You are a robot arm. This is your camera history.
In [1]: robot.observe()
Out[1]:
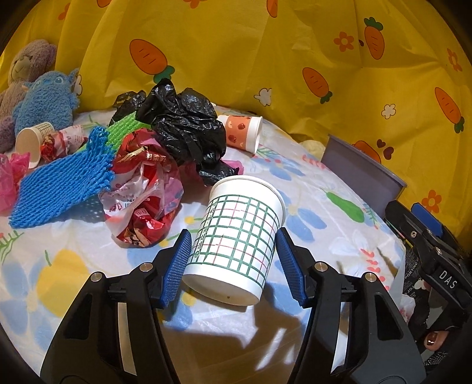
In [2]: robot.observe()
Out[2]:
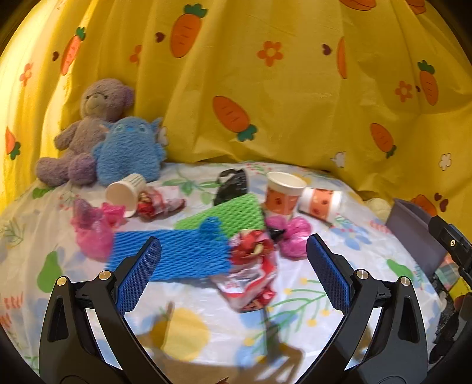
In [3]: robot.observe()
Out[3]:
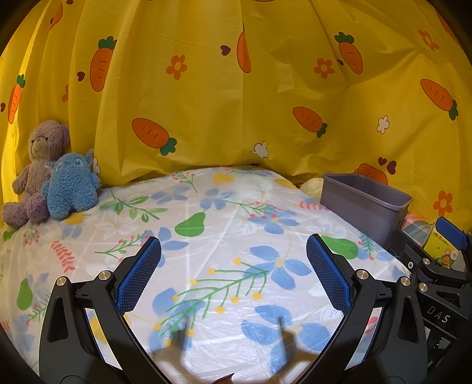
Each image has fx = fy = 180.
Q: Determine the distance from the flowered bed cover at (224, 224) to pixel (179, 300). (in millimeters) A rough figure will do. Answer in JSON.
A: {"value_mm": 184}
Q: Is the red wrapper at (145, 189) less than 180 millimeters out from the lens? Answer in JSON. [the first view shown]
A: {"value": true}
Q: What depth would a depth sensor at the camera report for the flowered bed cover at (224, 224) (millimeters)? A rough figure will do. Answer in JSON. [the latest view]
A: {"value_mm": 350}
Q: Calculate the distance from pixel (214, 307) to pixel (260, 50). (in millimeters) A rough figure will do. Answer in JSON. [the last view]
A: {"value_mm": 687}
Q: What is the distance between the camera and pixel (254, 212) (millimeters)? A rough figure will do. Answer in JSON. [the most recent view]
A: {"value_mm": 389}
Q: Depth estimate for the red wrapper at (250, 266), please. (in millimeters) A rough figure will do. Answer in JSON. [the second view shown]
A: {"value_mm": 177}
